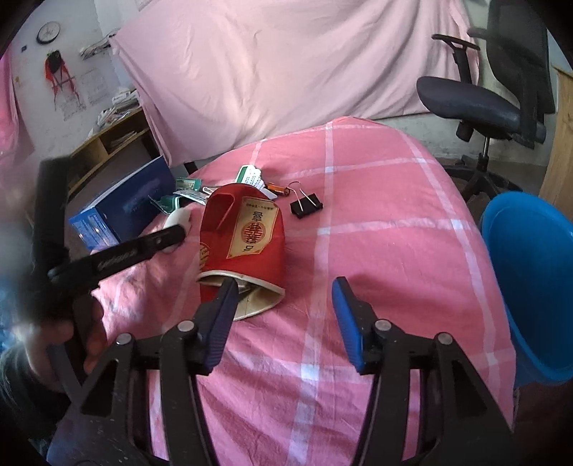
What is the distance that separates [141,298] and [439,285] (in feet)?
0.748

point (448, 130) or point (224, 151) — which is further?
point (224, 151)

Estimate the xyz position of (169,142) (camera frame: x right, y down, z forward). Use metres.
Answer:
(-0.671, -0.512, 1.119)

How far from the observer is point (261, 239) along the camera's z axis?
137mm

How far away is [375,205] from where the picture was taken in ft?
0.526

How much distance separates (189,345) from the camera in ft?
0.216

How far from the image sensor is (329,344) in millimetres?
100

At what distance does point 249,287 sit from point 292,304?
28 millimetres

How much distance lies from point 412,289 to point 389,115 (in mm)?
1067

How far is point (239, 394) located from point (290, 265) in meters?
0.088

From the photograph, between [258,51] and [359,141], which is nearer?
[359,141]

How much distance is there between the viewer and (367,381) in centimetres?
8.0

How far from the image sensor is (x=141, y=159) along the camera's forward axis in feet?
4.230

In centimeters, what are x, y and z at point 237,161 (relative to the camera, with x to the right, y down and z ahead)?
(-6.4, -9.6, 30.1)

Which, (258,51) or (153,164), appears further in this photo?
(258,51)

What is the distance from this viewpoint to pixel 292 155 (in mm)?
265

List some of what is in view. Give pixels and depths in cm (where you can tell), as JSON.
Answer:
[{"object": "red packet", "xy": [244, 240], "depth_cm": 13.6}, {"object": "blue bin", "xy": [530, 280]}]

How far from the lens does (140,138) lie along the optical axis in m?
0.989
